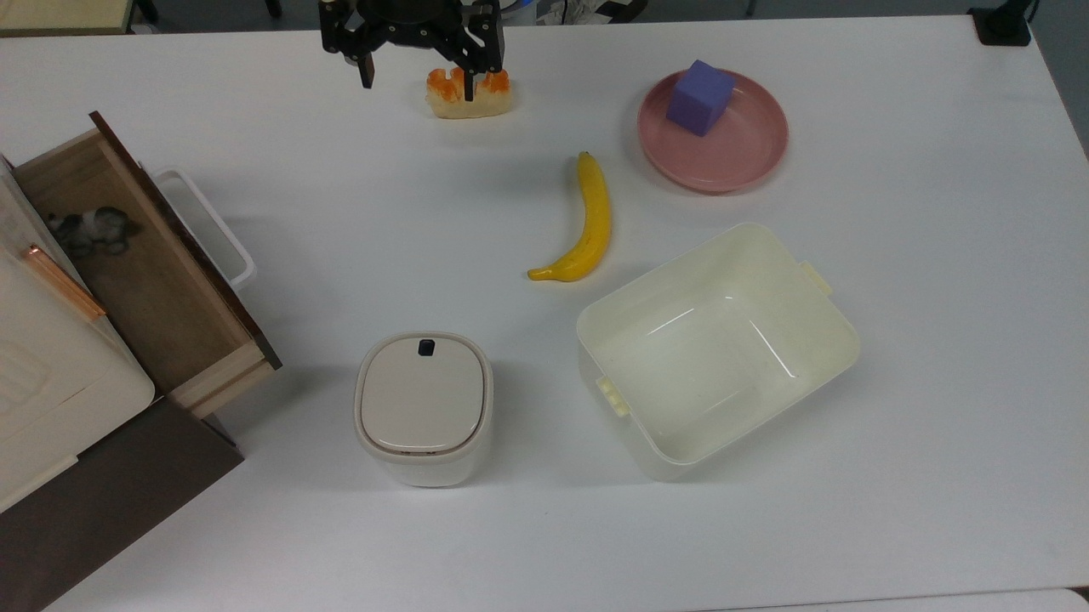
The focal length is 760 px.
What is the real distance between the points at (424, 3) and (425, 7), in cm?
0.4
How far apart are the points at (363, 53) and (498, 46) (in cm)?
11.5
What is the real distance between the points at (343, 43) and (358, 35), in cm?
1.7
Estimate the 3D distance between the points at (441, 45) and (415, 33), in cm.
2.4
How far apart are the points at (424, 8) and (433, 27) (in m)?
0.044
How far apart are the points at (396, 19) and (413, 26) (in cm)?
4.3
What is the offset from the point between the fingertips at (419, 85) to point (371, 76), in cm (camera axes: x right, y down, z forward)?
-4.2, -0.6, -0.5
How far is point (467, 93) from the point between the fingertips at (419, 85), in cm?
4.9
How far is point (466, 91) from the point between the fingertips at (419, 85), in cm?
4.9
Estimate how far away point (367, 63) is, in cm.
66.9
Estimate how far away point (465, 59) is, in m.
0.639
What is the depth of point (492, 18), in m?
0.604
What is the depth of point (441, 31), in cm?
61.2
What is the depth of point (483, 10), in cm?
60.3
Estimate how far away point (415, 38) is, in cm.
62.3
